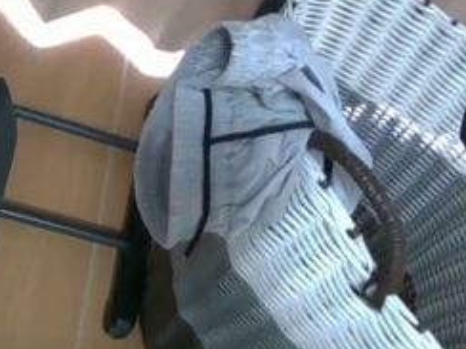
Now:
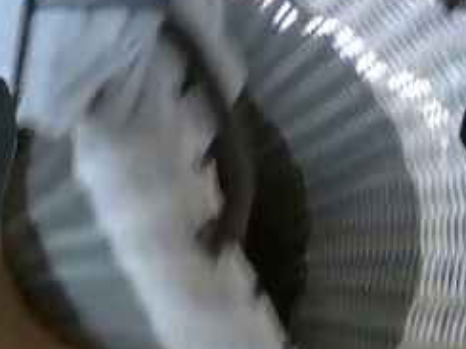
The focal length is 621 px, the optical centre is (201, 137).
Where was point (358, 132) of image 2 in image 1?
[438, 193]
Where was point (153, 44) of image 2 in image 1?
[304, 155]
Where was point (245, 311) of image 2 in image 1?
[416, 348]
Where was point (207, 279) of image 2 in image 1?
[375, 327]
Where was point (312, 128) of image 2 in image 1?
[396, 199]
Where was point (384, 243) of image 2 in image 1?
out of view
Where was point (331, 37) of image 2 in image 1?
[395, 119]
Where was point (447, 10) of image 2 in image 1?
out of view
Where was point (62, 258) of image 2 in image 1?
out of view
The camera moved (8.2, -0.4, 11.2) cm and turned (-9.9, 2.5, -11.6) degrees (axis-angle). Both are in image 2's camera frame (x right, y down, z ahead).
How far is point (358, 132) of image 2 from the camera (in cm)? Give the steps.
In image 1: (438, 193)
Lens distortion: small
Corrected for the turn = (438, 193) rotated by (9.9, -2.5, 11.6) degrees = (401, 129)
Disparity in x = 401 - 358 = 43 px
Pixels from centre = 401 - 201 = 200 px
Depth = (focal length × move right - pixels from centre × move ahead) / disparity = (621 × 8.2 - 200 × 11.2) / 43 = (5092.2 - 2240) / 43 = 2852.2 / 43 = 66.3 cm
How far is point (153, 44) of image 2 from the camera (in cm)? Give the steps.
In image 1: (304, 155)
Lens distortion: small
Corrected for the turn = (304, 155) rotated by (9.9, -2.5, 11.6) degrees = (282, 66)
Disparity in x = 282 - 153 = 129 px
Pixels from centre = 282 - 201 = 81 px
Depth = (focal length × move right - pixels from centre × move ahead) / disparity = (621 × 8.2 - 81 × 11.2) / 129 = (5092.2 - 907.2) / 129 = 4185 / 129 = 32.4 cm
